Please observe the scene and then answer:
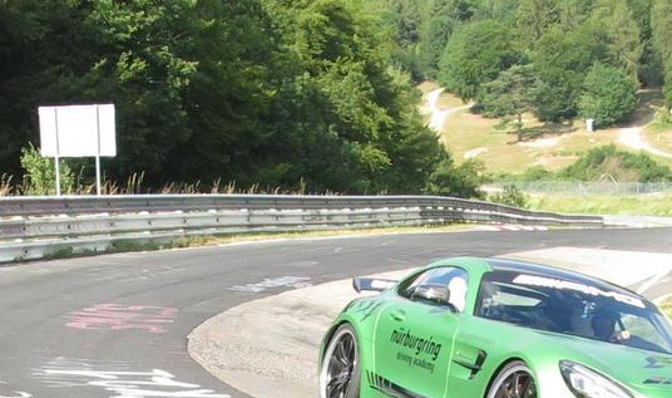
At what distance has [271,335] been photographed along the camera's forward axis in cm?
1677

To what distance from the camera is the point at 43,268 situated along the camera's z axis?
2410cm

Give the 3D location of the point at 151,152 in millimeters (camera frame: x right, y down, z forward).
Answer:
(-7255, -1818, 59332)

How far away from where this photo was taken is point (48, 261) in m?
26.1

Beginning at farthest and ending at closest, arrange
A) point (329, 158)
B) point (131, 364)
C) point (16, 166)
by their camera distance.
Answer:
point (329, 158) → point (16, 166) → point (131, 364)

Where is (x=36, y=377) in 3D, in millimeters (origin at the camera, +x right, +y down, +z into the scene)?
(-2357, 1403, 11906)

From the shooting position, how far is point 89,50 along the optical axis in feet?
189

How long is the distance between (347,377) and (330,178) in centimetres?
6391

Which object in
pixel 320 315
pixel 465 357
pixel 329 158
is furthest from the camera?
pixel 329 158

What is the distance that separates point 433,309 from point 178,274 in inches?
549

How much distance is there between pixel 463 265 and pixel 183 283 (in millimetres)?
12095

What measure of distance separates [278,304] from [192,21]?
43859mm

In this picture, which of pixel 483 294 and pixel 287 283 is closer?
pixel 483 294

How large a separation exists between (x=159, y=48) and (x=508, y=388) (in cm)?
5192

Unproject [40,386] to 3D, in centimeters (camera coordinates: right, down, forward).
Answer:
(-222, 141, 1138)

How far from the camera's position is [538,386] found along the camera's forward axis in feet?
27.9

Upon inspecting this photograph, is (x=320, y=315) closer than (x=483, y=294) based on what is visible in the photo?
No

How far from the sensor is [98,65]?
55659mm

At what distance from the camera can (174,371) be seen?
42.4 ft

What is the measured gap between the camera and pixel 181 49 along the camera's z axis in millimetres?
61112

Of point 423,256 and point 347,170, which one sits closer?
point 423,256

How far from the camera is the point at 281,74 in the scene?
7591 cm

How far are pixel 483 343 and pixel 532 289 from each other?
924 mm
